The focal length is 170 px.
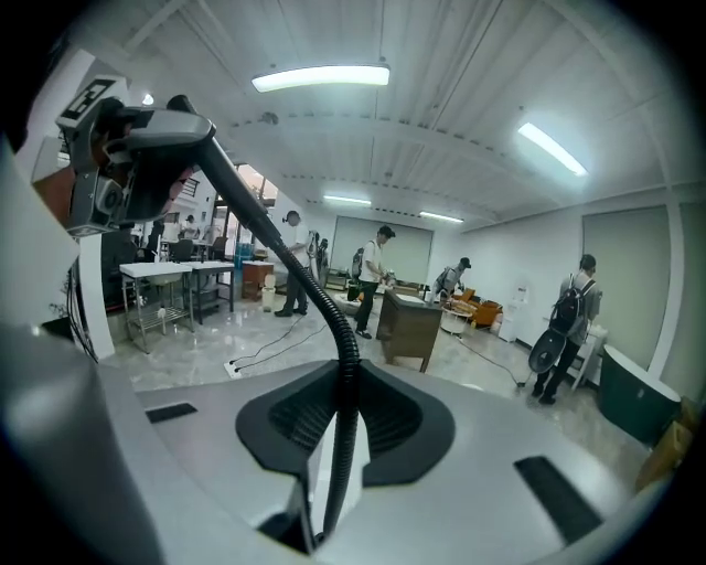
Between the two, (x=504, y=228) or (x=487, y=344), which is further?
(x=504, y=228)

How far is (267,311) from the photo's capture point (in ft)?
8.92

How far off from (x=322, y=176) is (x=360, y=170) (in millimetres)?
949

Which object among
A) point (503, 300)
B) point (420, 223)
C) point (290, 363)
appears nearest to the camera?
point (290, 363)

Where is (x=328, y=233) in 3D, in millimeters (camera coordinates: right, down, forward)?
(-827, -1589, 5579)

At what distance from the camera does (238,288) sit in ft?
12.04

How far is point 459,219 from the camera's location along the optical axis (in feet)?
12.29

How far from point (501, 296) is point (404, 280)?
9.490 feet

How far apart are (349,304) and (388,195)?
2653 mm

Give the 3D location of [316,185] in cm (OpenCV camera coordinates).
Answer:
(-94.2, -244.0, 396.4)

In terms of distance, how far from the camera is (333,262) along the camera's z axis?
5701mm

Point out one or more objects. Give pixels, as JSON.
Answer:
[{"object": "hose", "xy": [342, 375]}]

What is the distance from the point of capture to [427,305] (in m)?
1.64

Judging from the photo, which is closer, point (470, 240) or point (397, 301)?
point (397, 301)

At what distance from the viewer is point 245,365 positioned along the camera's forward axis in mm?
1302

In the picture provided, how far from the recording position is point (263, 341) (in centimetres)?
179.6

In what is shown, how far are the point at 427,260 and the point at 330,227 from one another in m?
3.46

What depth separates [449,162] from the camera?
2.15 meters
